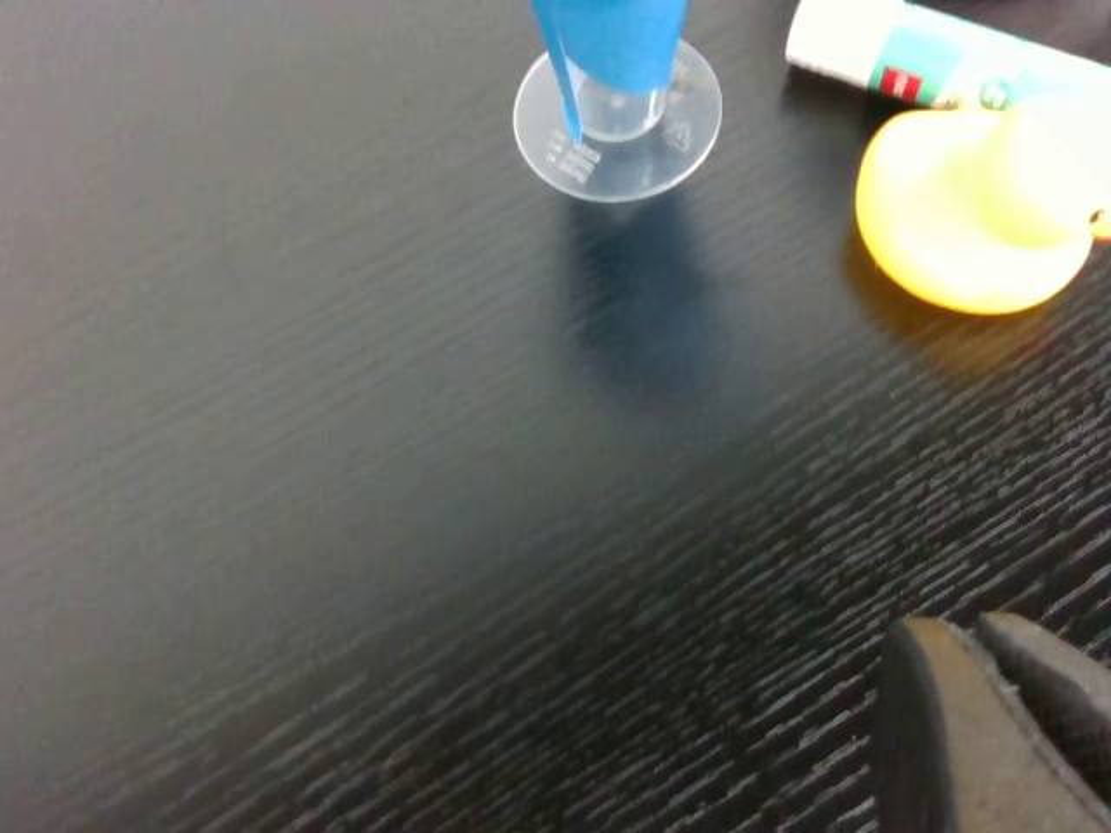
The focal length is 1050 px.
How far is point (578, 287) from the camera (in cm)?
24.9
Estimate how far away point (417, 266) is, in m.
0.26
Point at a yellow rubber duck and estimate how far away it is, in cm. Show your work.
Location: (981, 203)
Edges: (983, 110), (983, 313)
Span in the image = 313 - 110 = 203 px
Physical span ~ 4.3 cm
Depth = focal length * physical span / span in the image = 1050 * 4.3 / 203 = 22.2 cm
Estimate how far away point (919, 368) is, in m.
0.23
